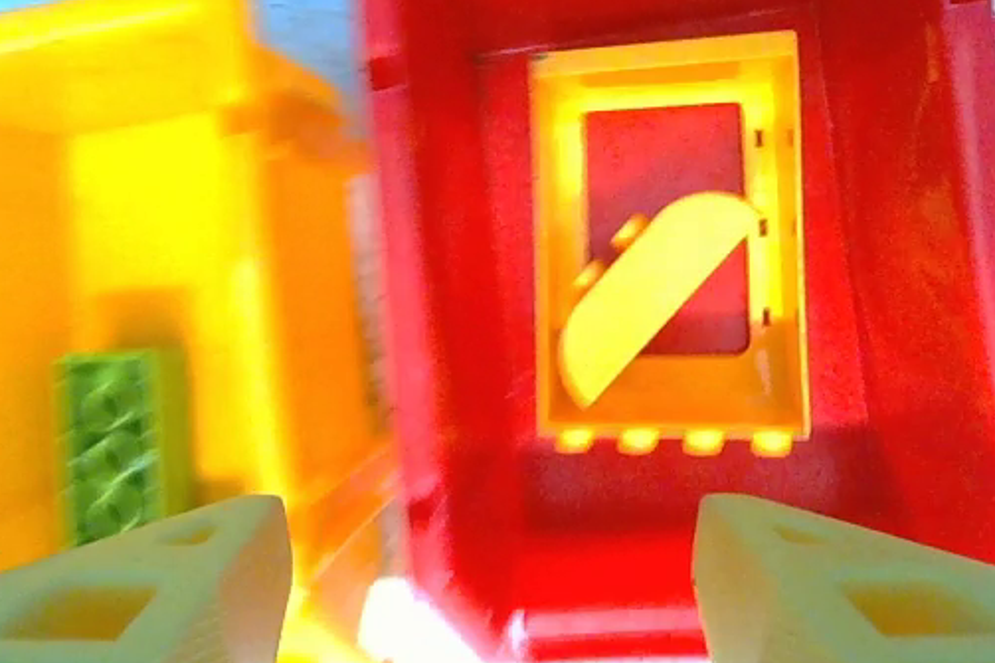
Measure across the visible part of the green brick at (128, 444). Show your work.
Actual size ≈ 3.6 cm
Endpoints: (63, 449), (189, 441)
Size in pixels = √((189 - 63)² + (449 - 441)²) = 126 px
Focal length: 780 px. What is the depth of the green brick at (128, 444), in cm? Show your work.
Distance from the camera = focal length · actual size / size in pixels = 780 · 3.6 / 126 = 22.3 cm
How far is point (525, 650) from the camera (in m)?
0.184
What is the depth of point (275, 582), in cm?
8.7
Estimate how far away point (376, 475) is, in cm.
20.8
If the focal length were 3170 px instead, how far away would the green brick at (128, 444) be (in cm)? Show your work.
Distance from the camera = focal length · actual size / size in pixels = 3170 · 3.6 / 126 = 90.6 cm
